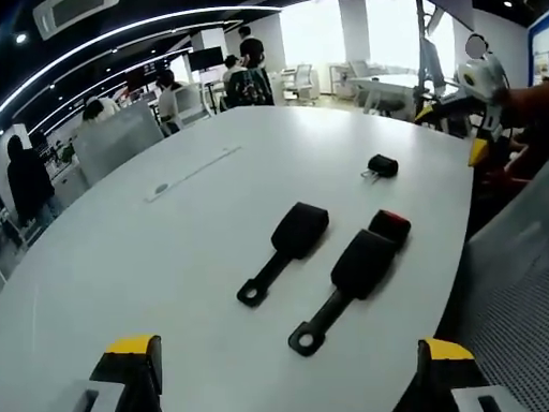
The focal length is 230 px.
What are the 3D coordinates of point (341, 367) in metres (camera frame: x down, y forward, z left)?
(0.148, 0.165, -0.061)

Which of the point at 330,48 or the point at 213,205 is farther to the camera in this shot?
the point at 330,48

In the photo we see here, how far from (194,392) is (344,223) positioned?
11.33 inches

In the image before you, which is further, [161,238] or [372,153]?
[372,153]

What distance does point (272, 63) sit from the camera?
4.413 m

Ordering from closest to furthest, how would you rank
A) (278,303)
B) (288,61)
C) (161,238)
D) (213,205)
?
1. (278,303)
2. (161,238)
3. (213,205)
4. (288,61)

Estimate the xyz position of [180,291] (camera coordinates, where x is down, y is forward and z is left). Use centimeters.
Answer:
(10.9, 26.7, 12.6)

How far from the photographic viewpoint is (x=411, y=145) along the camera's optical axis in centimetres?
49.2

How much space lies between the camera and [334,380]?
15.6 cm

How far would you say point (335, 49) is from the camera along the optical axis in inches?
141.07

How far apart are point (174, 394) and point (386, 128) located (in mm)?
758

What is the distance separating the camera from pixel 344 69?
11.947 feet

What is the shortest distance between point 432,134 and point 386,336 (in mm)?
626

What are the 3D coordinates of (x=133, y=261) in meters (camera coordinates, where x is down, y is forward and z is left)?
(0.087, 0.326, 0.243)

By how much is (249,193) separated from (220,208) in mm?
60

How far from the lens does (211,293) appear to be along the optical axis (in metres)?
0.258

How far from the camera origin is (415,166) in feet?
1.341

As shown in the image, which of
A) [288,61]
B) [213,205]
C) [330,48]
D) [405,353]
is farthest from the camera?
[288,61]

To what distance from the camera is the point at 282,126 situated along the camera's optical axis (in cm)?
69.3

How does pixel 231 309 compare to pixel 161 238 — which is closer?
pixel 231 309

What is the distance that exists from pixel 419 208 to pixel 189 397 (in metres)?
0.404

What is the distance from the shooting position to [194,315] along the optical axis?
0.772 ft

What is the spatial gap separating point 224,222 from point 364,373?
0.954 ft
